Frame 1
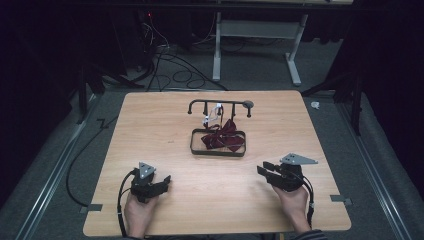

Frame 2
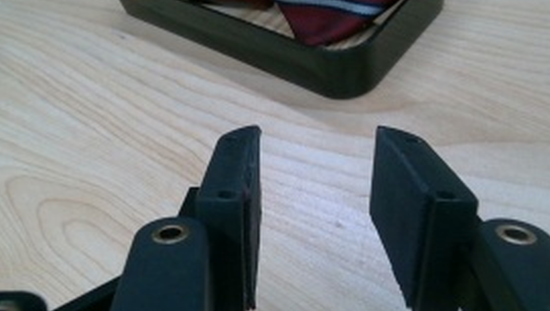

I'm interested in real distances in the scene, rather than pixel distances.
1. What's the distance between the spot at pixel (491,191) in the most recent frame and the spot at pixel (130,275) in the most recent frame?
The distance is about 14.3 centimeters.
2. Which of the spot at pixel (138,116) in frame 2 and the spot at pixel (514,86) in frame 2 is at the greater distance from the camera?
I think the spot at pixel (138,116) in frame 2.
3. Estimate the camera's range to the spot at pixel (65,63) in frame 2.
The camera is 27.8 centimeters from the spot at pixel (65,63) in frame 2.
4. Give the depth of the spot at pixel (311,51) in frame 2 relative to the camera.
It's 18.8 centimeters away.
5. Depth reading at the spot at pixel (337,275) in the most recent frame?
Around 15.7 centimeters.
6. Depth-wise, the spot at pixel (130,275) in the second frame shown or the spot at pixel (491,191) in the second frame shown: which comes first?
The spot at pixel (130,275) in the second frame shown.
